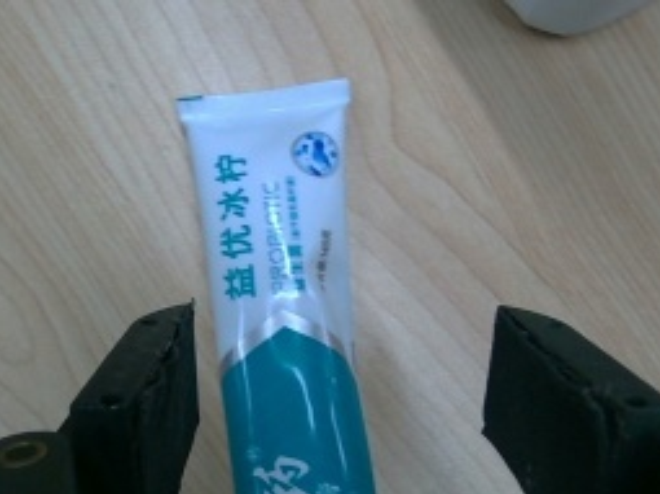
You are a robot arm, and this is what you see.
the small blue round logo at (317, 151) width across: 1.2 cm
